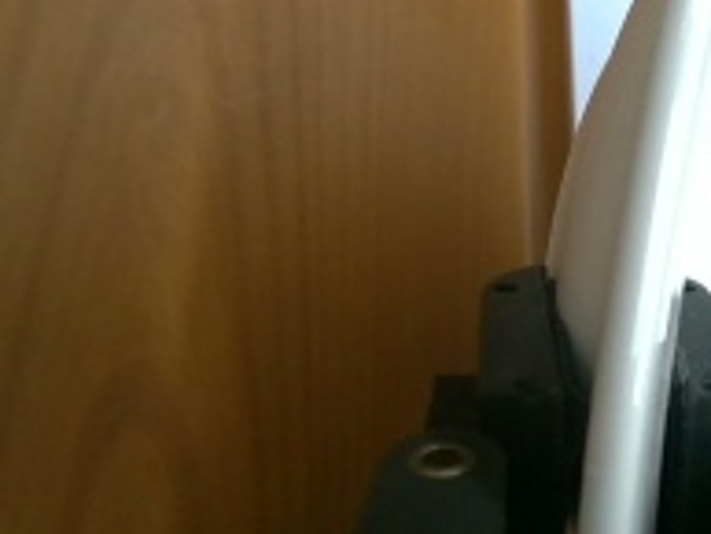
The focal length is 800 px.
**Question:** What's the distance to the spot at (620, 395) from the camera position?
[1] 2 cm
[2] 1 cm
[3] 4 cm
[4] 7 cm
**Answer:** [4] 7 cm

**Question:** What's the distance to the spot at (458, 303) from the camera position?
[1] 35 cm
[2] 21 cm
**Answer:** [2] 21 cm

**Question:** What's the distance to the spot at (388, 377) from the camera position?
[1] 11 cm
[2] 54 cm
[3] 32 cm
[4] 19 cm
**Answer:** [4] 19 cm

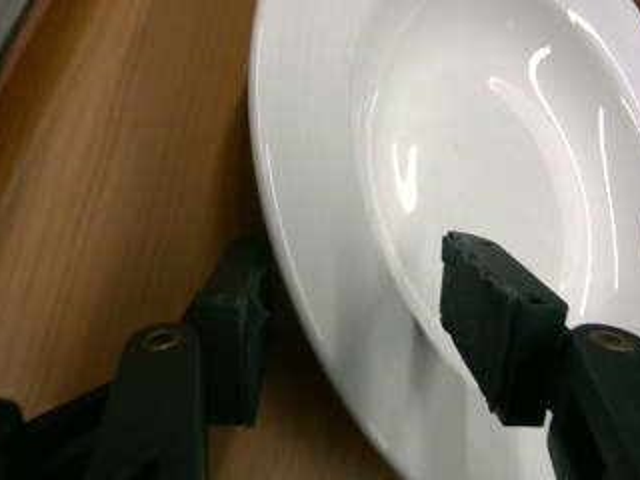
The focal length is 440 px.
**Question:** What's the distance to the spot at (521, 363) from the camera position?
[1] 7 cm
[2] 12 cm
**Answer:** [1] 7 cm

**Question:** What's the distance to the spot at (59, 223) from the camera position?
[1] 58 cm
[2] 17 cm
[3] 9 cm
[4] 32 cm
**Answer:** [3] 9 cm

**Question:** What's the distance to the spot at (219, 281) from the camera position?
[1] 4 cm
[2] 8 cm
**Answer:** [2] 8 cm

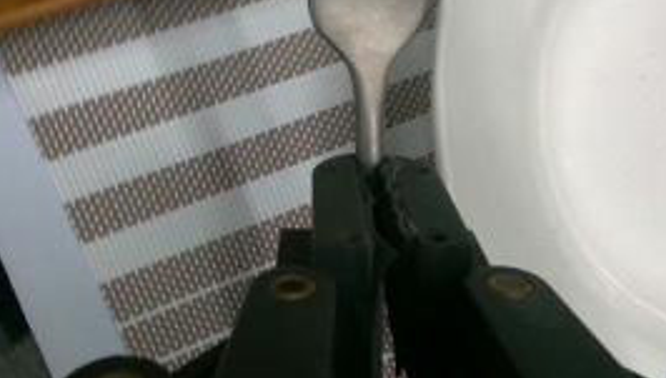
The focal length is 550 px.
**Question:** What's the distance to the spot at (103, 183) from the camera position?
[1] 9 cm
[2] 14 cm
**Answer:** [2] 14 cm

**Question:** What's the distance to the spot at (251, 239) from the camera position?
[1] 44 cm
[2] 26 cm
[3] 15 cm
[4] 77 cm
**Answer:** [3] 15 cm

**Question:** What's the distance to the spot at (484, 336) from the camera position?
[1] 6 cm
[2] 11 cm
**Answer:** [1] 6 cm

